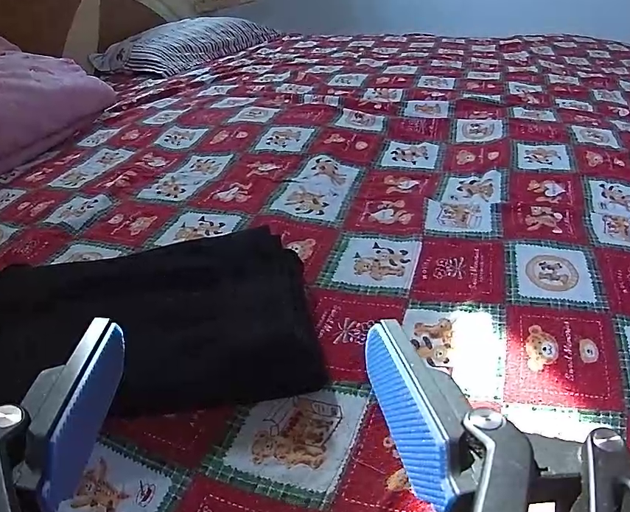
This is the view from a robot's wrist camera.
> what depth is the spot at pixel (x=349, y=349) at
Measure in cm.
About 33 centimetres
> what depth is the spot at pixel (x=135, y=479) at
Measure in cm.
About 25 centimetres
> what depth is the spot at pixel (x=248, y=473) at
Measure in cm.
About 26 centimetres
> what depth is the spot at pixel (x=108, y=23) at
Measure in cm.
About 126 centimetres
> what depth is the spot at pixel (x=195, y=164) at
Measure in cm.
About 64 centimetres
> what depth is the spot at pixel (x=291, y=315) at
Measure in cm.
About 31 centimetres
